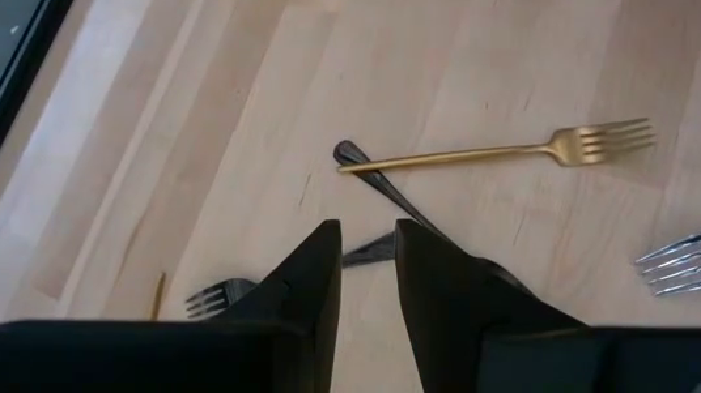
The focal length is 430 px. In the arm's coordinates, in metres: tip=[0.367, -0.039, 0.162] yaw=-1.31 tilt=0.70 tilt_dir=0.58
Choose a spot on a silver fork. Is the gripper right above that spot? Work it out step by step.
Silver fork: at (693, 264)
Going straight down, the gripper lands at: (415, 273)
Error right in the image ≈ 0.143 m
Error up in the image ≈ 0.001 m
Image right, in the arm's axes = (cos(yaw), sin(yaw)) = (cos(-1.31), sin(-1.31)) = (0.258, -0.966)
Image up, in the arm's axes = (-sin(yaw), cos(yaw)) = (0.966, 0.258)
Move = error right × image right + error up × image up = 0.143 × (0.258, -0.966) + 0.001 × (0.966, 0.258) = (0.038, -0.138) m
New position = tip + move = (0.367, -0.039) + (0.038, -0.138) = (0.405, -0.177) m
Length of the move = √(0.038² + (-0.138)²) = 0.143 m
Lined up (within 0.02 m)? 0.143 ≥ 0.02, so no
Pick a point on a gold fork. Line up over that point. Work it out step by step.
Gold fork: at (580, 145)
Going straight down, the gripper lands at: (415, 273)
Error right in the image ≈ 0.104 m
Error up in the image ≈ 0.074 m
Image right, in the arm's axes = (cos(yaw), sin(yaw)) = (cos(-1.31), sin(-1.31)) = (0.258, -0.966)
Image up, in the arm's axes = (-sin(yaw), cos(yaw)) = (0.966, 0.258)
Move = error right × image right + error up × image up = 0.104 × (0.258, -0.966) + 0.074 × (0.966, 0.258) = (0.098, -0.081) m
New position = tip + move = (0.367, -0.039) + (0.098, -0.081) = (0.465, -0.120) m
Length of the move = √(0.098² + (-0.081)²) = 0.127 m
Lined up already (within 0.02 m)? 0.127 ≥ 0.02, so no
